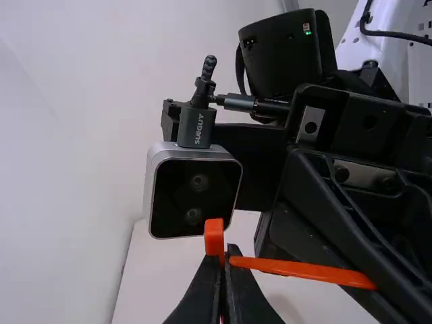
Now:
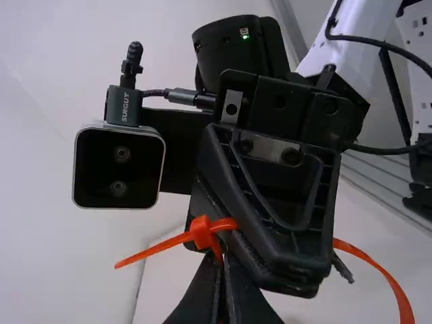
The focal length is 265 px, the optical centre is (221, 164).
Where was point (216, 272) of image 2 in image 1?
on the gripper
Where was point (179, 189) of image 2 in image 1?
moved
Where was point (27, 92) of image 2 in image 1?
[17, 54]
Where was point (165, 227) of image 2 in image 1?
hidden
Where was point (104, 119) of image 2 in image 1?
moved
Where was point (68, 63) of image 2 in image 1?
[64, 29]
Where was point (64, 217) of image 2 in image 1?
[54, 188]
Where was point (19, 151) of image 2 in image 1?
[9, 116]
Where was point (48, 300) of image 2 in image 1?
[37, 268]
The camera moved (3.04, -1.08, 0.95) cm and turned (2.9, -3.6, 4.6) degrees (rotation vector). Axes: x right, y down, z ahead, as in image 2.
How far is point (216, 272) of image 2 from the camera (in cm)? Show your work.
In image 1: it moves with the camera, so can't triangulate
Depth ≈ 7.3 cm
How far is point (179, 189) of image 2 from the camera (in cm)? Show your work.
In image 1: it moved, so can't triangulate
Depth ≈ 16.0 cm
